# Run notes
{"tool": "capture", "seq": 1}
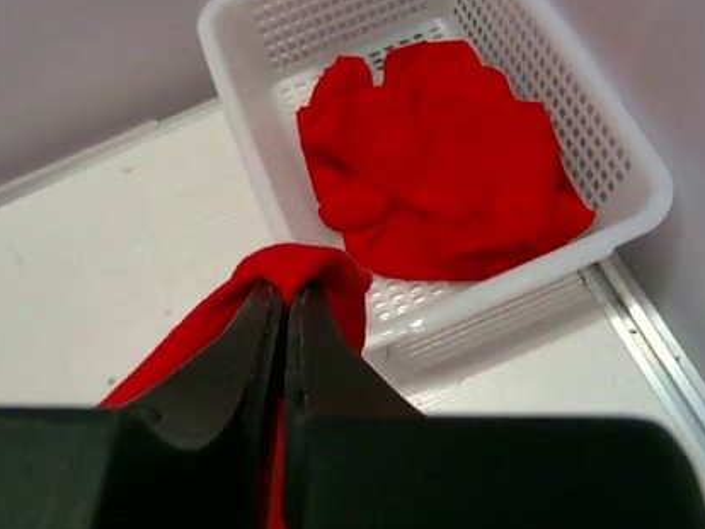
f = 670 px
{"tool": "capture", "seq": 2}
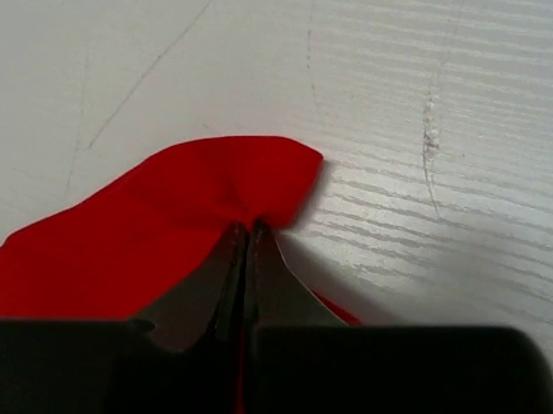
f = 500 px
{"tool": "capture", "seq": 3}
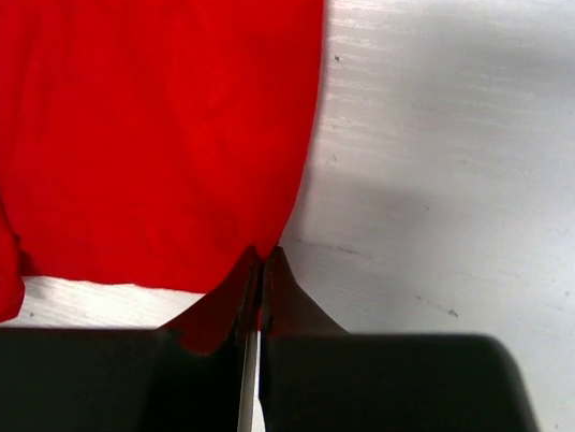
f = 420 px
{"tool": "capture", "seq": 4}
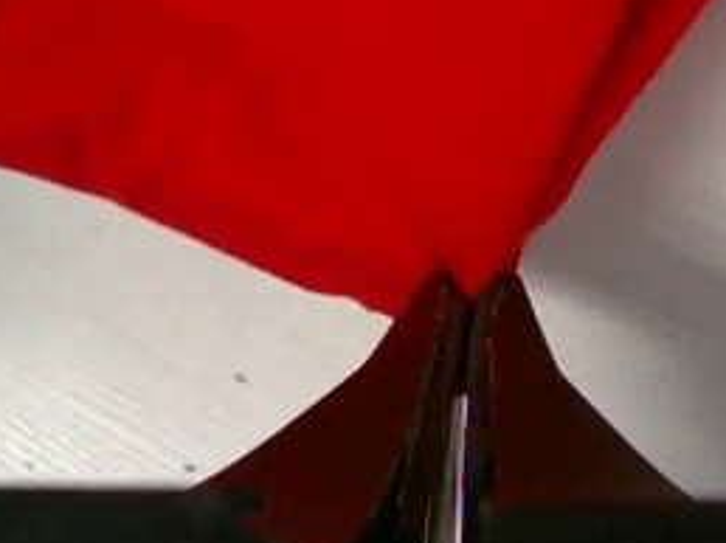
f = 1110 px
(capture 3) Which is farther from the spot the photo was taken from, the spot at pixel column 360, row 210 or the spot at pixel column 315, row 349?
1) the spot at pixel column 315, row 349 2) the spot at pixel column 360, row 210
2

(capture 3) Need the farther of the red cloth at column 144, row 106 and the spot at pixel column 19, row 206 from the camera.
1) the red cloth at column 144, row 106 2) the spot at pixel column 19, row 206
2

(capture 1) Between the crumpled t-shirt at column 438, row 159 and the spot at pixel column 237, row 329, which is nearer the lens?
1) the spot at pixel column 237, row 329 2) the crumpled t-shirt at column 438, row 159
1

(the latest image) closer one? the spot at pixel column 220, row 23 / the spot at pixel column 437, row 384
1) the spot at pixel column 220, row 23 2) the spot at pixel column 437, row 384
2

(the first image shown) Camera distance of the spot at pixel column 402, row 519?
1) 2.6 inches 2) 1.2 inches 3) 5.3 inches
2

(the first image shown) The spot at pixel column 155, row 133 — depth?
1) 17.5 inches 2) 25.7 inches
2

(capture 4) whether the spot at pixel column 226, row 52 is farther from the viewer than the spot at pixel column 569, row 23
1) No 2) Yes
2

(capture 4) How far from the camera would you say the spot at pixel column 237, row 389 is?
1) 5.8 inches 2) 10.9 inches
2

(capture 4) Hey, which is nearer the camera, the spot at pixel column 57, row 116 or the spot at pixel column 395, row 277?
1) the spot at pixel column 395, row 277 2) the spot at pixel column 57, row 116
1

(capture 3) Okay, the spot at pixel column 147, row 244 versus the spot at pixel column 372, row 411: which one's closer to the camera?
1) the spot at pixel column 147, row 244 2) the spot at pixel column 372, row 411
2

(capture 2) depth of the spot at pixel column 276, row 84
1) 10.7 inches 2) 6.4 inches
2

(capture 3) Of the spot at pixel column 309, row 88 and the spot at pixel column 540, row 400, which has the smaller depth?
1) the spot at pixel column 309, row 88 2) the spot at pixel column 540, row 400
1

